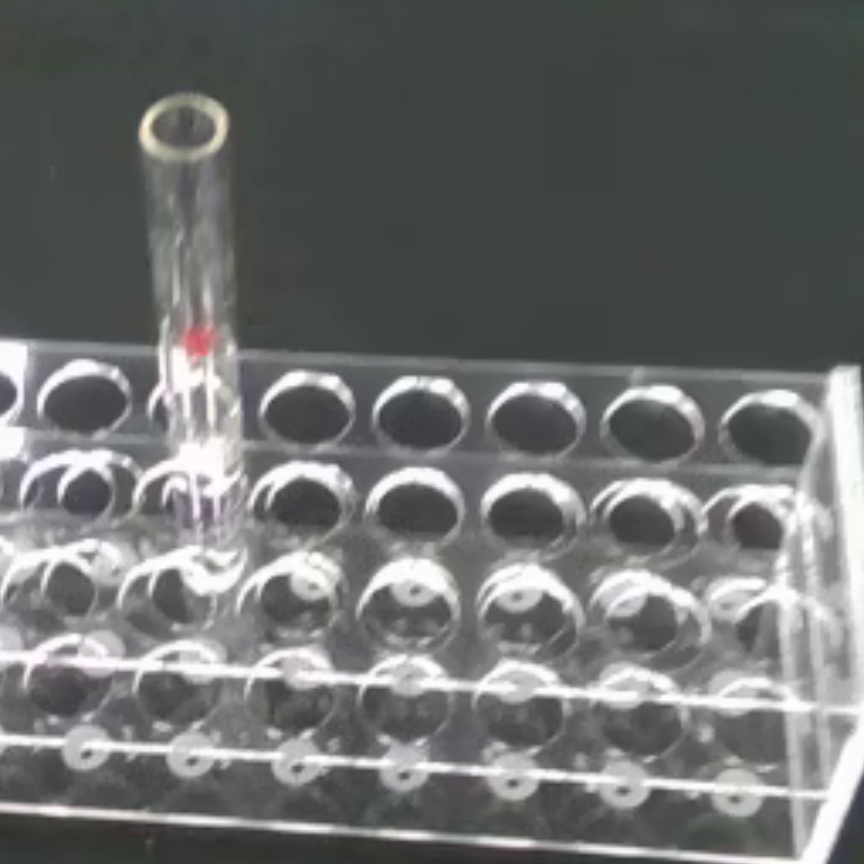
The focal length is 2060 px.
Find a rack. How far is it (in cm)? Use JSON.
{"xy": [232, 618], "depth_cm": 42.8}
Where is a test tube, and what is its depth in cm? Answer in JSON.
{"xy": [194, 316], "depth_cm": 40.4}
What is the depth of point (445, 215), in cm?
56.2
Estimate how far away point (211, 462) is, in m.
0.433
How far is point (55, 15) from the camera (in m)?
0.619
